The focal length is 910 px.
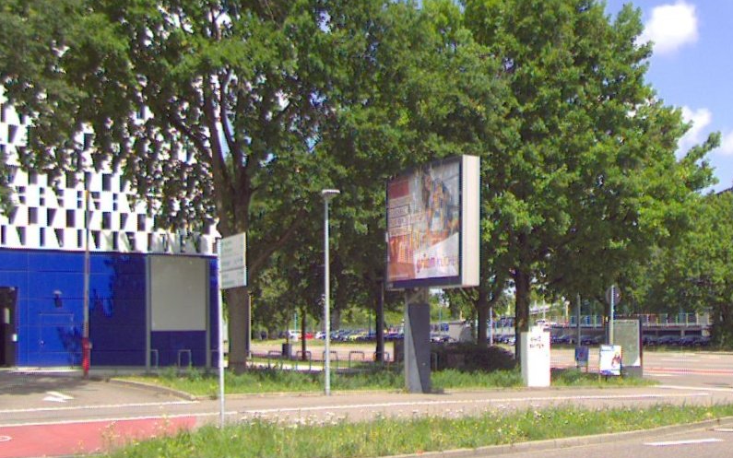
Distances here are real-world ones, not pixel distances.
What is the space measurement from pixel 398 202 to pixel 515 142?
31.6 ft

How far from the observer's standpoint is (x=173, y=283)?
107 ft

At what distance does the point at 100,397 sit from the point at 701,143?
25599 millimetres

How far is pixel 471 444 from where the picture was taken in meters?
12.0

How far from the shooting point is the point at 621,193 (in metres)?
29.4

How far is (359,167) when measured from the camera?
1019 inches

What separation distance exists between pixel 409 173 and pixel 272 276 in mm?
41122

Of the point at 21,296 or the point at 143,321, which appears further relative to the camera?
the point at 21,296

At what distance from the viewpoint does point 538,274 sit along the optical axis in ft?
113

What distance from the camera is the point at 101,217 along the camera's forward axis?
1816 inches

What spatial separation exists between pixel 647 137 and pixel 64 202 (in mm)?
25973

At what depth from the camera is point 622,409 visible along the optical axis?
50.7 feet

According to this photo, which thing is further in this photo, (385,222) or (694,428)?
(385,222)

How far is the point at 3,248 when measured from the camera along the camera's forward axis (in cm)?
3626

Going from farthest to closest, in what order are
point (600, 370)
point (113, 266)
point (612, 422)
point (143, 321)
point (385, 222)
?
1. point (113, 266)
2. point (143, 321)
3. point (600, 370)
4. point (385, 222)
5. point (612, 422)

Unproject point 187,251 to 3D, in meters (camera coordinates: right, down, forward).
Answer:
(-6.34, 0.79, 32.85)

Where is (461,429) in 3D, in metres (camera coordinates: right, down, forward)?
(1.31, 2.63, 12.19)

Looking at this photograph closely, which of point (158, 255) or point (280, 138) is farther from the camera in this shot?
point (158, 255)

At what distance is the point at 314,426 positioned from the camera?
12.8 meters

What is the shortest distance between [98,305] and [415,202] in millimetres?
20203

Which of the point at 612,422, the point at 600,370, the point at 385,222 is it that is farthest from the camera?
the point at 600,370

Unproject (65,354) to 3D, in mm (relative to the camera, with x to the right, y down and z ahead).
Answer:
(-12091, 4881, 37071)

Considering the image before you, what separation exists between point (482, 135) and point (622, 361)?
10644 mm
